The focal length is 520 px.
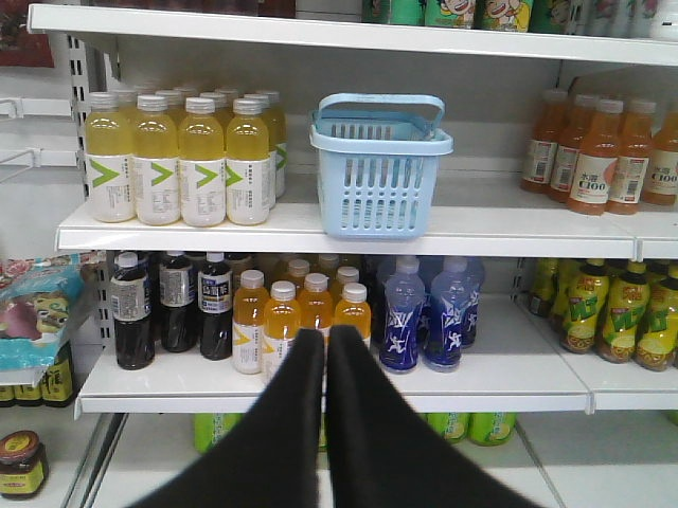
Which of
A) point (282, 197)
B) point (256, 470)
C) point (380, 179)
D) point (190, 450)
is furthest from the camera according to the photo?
point (190, 450)

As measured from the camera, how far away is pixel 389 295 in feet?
3.084

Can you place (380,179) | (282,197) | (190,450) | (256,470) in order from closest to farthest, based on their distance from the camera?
(256,470)
(380,179)
(282,197)
(190,450)

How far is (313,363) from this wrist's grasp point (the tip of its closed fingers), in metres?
0.024

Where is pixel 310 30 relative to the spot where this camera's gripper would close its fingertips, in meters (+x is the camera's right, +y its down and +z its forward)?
(-0.021, -0.297, 0.571)

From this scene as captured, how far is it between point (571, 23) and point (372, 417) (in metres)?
1.142

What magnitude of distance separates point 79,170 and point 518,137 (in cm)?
91.4

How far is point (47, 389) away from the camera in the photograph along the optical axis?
47.25 inches

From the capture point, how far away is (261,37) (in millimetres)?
689

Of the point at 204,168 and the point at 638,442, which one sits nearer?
the point at 204,168

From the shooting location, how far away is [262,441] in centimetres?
7.3

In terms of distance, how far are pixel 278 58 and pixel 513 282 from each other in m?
0.746

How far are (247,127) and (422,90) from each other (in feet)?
1.559

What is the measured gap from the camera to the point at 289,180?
105.9 centimetres

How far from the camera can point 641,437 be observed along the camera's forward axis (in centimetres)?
121.6

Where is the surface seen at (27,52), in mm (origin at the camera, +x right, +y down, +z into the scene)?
(-539, -329, 958)

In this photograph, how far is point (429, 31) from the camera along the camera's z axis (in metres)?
0.706

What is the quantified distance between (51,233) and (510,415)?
3.413ft

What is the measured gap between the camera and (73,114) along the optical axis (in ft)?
3.400

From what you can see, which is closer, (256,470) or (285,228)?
(256,470)

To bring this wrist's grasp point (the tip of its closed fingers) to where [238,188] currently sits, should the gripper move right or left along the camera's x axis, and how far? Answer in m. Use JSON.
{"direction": "left", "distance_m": 0.131}

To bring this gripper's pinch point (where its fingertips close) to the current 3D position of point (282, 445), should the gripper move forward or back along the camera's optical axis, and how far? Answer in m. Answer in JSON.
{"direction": "back", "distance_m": 0.048}

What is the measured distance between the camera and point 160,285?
963mm

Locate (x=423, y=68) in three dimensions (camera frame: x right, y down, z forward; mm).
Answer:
(196, -338, 1076)

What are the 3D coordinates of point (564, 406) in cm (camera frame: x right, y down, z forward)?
(42.5, 31.0, 95.8)

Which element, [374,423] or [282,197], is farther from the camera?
[282,197]

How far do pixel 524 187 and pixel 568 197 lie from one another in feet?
0.339
